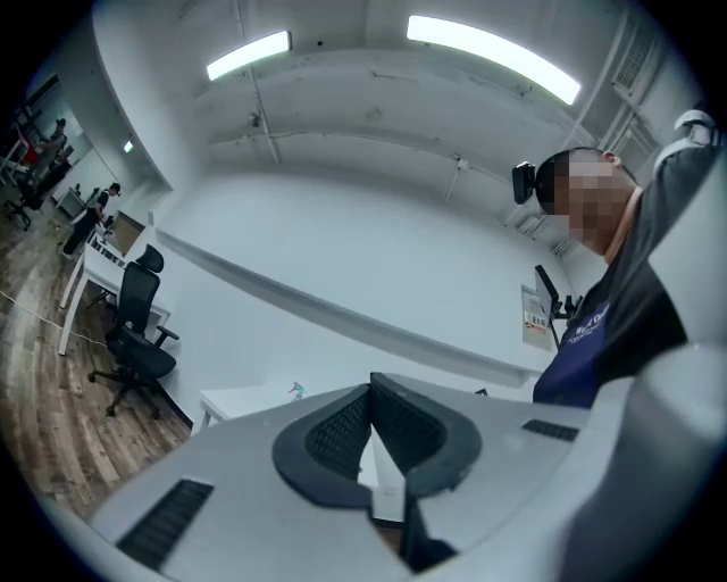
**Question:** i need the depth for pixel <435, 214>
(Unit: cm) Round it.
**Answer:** It's about 156 centimetres away.

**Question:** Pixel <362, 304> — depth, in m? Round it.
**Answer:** That's 1.13 metres.

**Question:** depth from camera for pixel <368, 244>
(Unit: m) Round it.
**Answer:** I'd say 1.35 metres.

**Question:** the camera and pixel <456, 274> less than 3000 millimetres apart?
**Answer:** yes

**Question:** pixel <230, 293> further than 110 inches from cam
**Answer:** no

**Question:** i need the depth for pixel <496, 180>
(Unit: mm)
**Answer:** Maybe 1230 millimetres.

